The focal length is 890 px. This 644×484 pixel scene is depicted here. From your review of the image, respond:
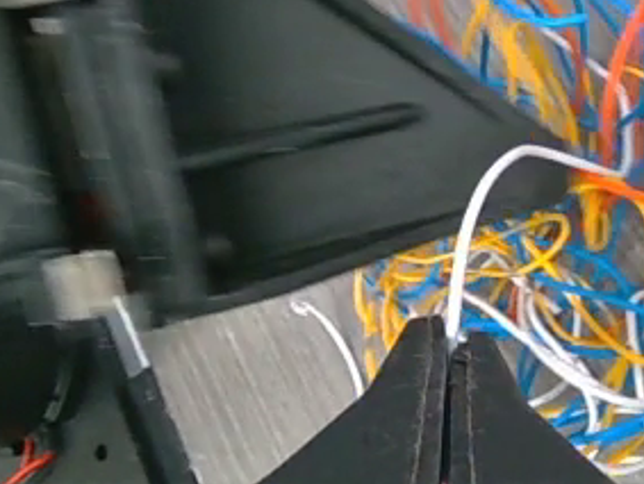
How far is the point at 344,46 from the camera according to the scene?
6.09 inches

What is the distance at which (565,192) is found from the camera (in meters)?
0.173

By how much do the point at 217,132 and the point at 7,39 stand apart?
3.5cm

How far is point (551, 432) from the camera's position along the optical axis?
94 mm

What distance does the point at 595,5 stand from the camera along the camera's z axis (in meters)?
0.250

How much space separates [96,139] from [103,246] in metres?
0.016

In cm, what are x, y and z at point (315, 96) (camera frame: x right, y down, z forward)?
(-0.1, -2.5, 15.5)

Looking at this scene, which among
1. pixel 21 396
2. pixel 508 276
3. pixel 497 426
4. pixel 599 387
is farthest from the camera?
pixel 21 396

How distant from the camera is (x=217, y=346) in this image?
1.047 ft

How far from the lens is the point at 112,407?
13.15 inches

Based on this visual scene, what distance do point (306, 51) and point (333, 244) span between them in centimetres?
3.3

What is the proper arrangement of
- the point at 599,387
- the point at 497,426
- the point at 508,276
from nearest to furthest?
the point at 497,426
the point at 599,387
the point at 508,276

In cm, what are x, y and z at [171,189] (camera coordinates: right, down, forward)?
(-2.2, -0.8, 13.6)

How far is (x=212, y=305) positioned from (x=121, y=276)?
0.015 m

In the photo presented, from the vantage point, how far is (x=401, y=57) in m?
0.158

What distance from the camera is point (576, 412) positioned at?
236 millimetres

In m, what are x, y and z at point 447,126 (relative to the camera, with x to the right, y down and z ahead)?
(0.023, -0.021, 0.162)

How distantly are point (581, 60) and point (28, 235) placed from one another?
0.175m

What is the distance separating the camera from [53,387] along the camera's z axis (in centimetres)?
33.5

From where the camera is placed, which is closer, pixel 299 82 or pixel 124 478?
pixel 299 82

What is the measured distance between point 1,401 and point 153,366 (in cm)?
5.0

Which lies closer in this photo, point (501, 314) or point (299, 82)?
point (299, 82)
